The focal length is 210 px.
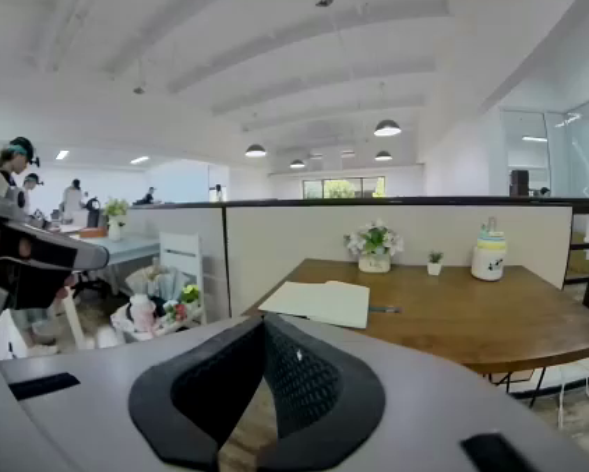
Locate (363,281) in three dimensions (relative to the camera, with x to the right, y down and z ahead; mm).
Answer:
(245, 161, 742)

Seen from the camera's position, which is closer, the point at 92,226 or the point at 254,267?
the point at 254,267

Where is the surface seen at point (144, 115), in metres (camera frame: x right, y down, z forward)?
(-3.083, -2.487, 3.260)

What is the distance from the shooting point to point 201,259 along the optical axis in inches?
43.41

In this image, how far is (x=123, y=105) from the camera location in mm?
2870

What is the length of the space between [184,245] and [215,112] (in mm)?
4657

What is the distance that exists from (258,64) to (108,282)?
437.0cm

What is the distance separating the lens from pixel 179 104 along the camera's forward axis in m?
3.809

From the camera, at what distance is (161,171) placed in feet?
15.259

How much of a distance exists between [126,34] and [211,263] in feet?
12.086

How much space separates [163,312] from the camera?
37.48 inches

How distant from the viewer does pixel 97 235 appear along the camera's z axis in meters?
1.354

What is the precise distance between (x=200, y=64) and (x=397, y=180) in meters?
5.514

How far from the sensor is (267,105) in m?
4.443

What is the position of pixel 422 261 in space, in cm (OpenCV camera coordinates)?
(54.2, 11.7, 84.8)

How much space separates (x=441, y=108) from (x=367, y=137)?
2497 mm

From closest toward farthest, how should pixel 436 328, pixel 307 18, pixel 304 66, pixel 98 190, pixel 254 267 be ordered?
pixel 436 328 < pixel 254 267 < pixel 307 18 < pixel 304 66 < pixel 98 190

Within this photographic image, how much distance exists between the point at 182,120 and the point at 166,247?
4280mm

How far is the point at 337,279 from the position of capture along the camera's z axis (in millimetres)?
767

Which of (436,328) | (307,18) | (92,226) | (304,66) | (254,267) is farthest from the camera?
(304,66)

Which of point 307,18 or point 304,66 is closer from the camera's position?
point 307,18

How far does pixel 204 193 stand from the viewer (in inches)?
207.57

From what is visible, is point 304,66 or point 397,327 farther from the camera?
point 304,66
